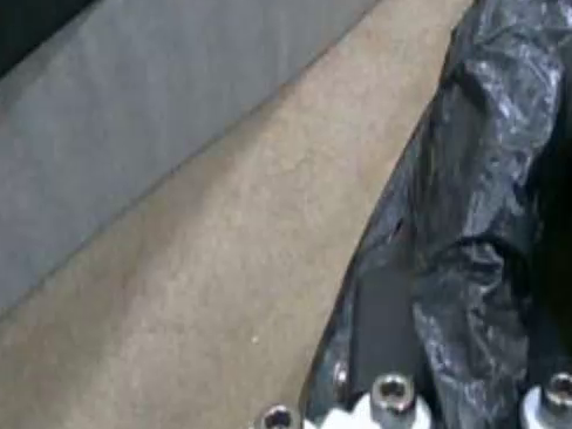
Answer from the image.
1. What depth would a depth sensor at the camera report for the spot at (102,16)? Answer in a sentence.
Measured from the camera, the spot at (102,16) is 19.0in away.
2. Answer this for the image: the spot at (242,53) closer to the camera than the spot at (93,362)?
No.
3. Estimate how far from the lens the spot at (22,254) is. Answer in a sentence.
Seen from the camera, the spot at (22,254) lies at a depth of 20.7in.
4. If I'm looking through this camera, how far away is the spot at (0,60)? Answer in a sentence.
The camera sees the spot at (0,60) at a depth of 16.3in.
